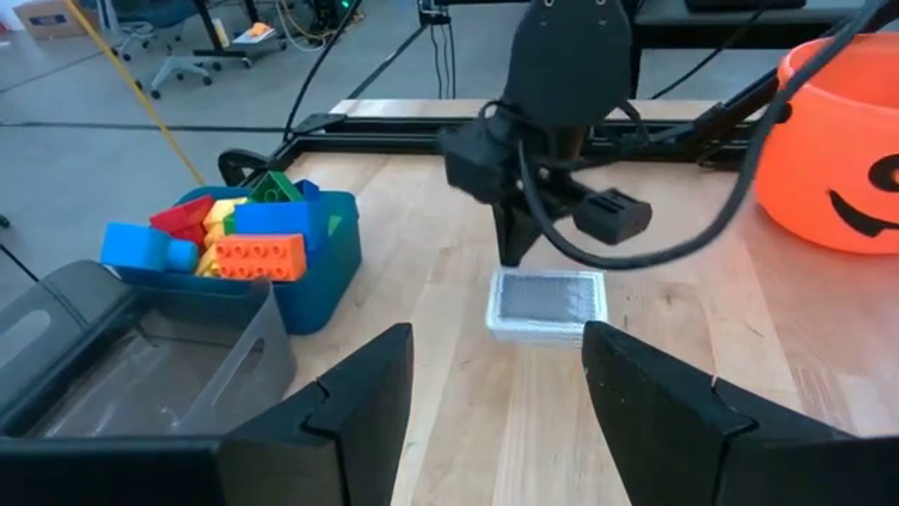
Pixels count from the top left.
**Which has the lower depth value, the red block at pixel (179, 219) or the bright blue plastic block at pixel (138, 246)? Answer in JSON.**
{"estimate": "bright blue plastic block"}

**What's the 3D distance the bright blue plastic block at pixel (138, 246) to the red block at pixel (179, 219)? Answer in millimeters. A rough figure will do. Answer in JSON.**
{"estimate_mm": 63}

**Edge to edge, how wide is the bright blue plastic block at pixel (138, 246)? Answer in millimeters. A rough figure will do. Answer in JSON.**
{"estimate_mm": 30}

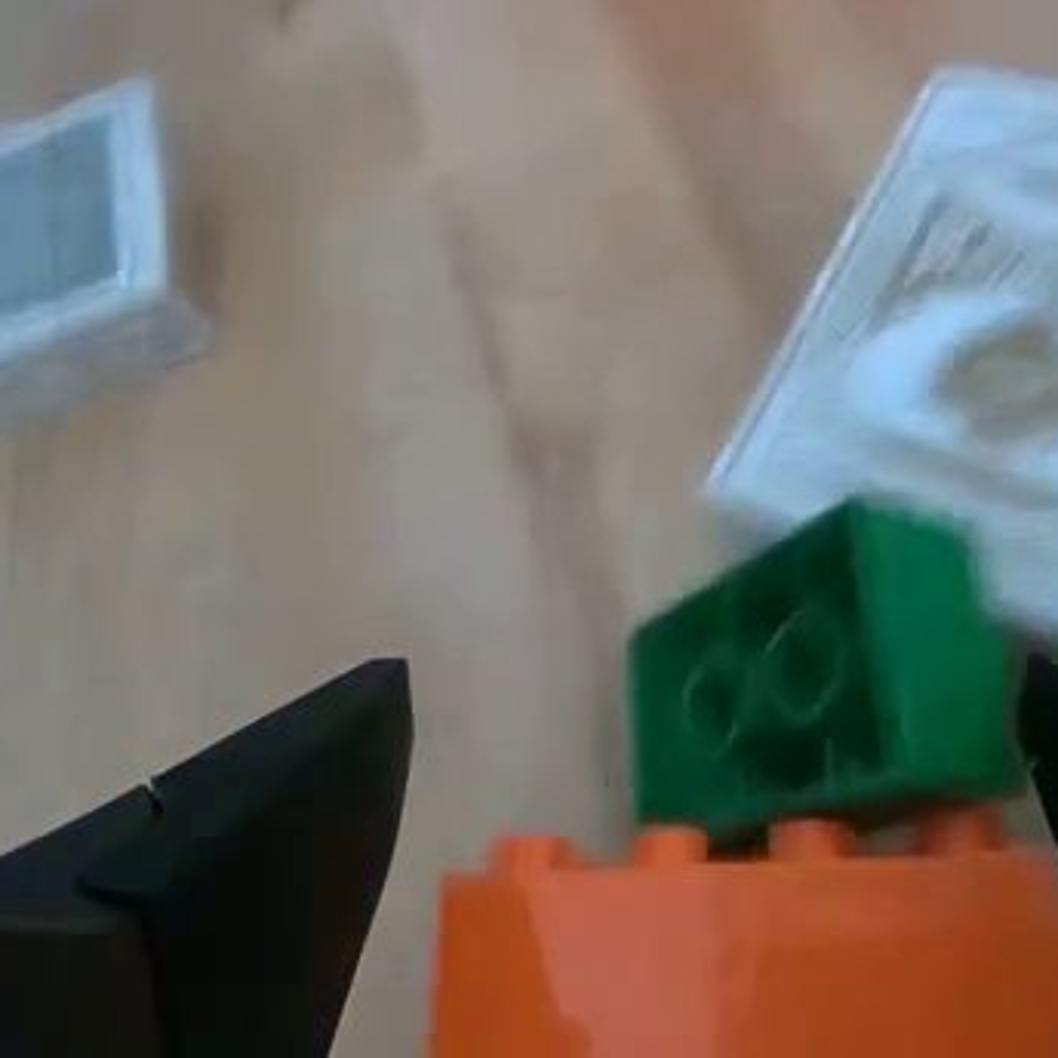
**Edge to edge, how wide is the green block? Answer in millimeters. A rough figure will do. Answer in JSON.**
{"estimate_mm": 32}

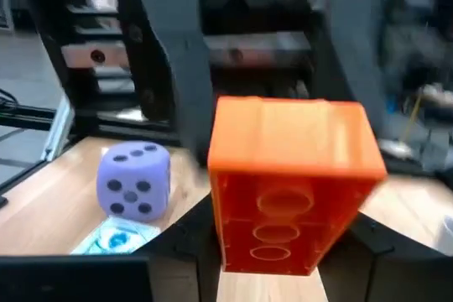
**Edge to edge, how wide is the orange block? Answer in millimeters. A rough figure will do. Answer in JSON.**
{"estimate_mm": 32}

